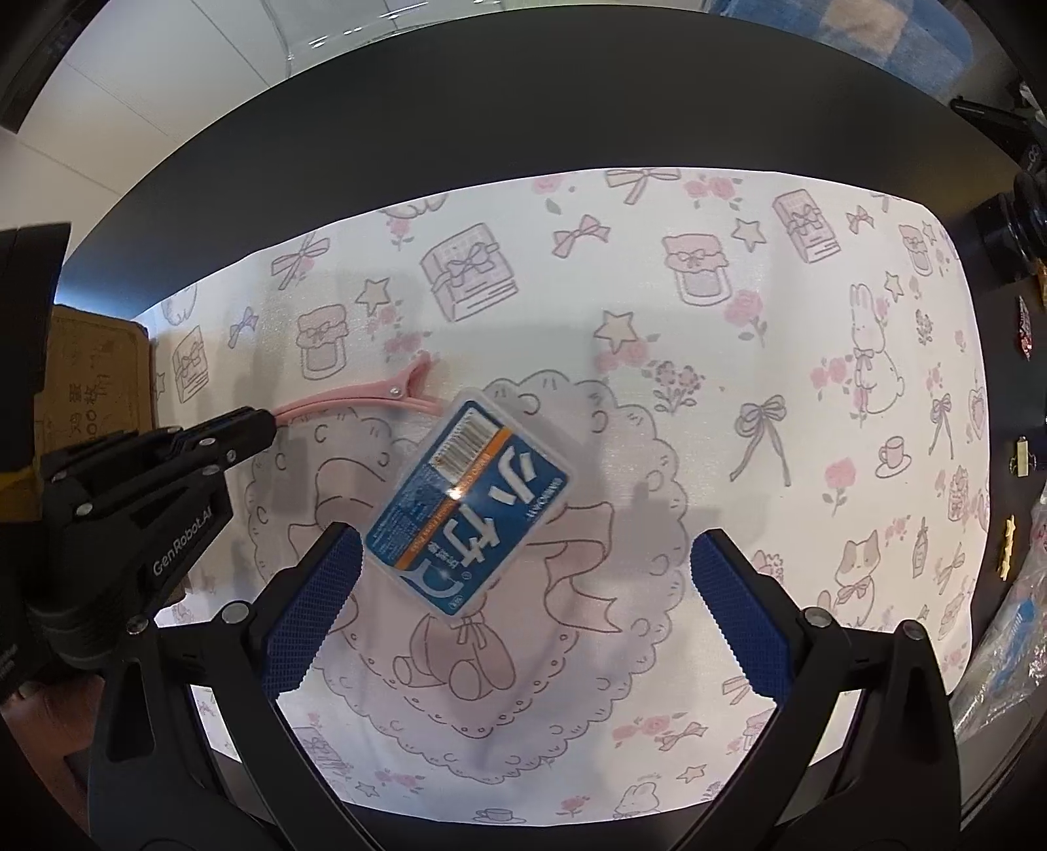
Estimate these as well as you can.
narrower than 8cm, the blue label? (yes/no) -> Yes
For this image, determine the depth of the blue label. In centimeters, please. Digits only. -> 14.1
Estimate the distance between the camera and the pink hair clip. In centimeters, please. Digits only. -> 17.4
